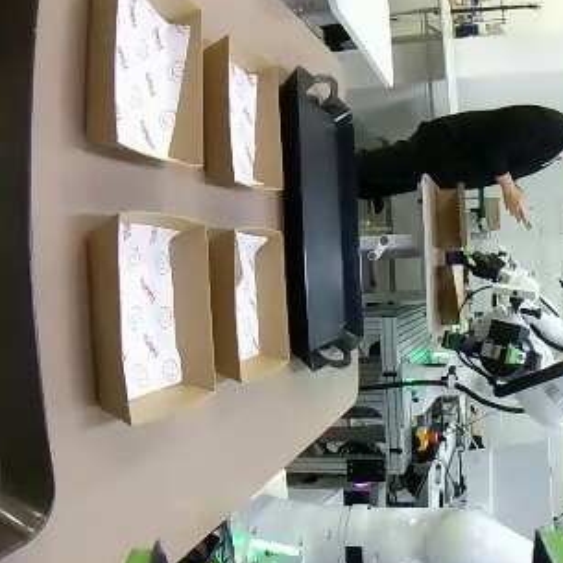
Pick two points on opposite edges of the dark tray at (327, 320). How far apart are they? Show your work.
Actual span ≈ 40.8 cm
Opposite edges: (313, 75), (328, 365)
Span in pixels = sqrt((328 - 313)^2 + (365 - 75)^2) = 290 px
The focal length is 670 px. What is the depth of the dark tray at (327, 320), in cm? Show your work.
Depth = focal length * actual span / span in pixels = 670 * 40.8 / 290 = 94.3 cm
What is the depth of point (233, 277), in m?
0.589
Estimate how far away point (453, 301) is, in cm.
274.5
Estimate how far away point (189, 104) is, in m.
0.544
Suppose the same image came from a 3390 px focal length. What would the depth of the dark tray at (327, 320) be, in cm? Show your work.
Depth = focal length * actual span / span in pixels = 3390 * 40.8 / 290 = 476.9 cm
